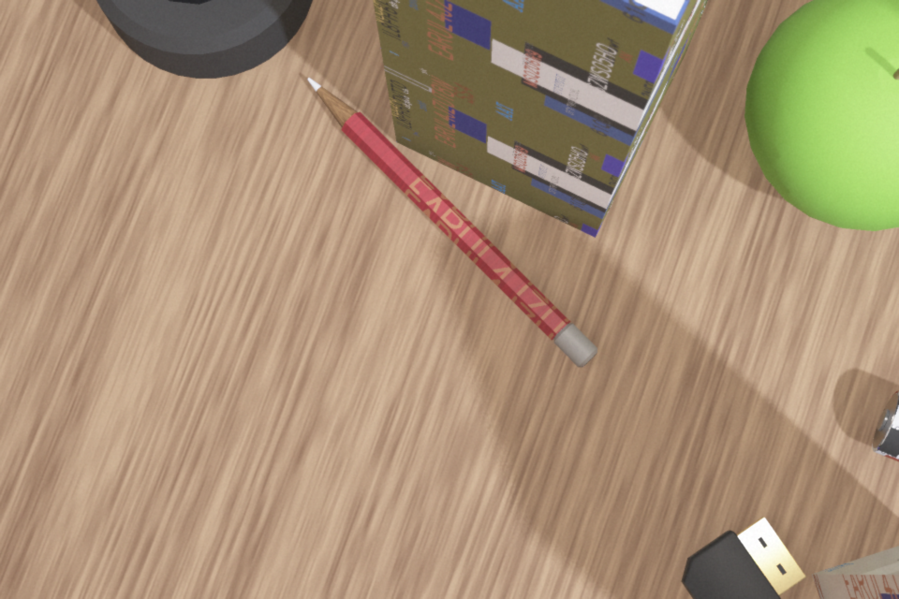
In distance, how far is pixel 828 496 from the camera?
54.4 centimetres

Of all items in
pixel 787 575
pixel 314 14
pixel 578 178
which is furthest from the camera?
pixel 314 14

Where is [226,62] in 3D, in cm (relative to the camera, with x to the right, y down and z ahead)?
(-7.2, -7.7, 54.9)

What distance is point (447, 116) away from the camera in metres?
0.498

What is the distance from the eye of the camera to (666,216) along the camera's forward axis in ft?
1.834

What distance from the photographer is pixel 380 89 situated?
1.860 feet

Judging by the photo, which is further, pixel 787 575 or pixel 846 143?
pixel 787 575

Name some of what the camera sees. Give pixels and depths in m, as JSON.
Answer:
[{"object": "plug", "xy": [743, 566], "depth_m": 0.530}]

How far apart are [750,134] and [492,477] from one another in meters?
0.136

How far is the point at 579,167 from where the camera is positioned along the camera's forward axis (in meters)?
0.481

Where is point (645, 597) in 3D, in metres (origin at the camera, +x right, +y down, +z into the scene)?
(0.062, 0.095, 0.539)

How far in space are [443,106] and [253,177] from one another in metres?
0.098

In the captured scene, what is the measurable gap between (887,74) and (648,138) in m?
0.094

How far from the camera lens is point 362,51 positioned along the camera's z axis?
1.867 feet

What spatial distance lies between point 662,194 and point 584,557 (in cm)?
12.2

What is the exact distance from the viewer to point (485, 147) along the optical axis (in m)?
0.512

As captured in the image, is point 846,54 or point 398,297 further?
point 398,297

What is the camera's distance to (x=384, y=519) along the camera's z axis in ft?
1.786
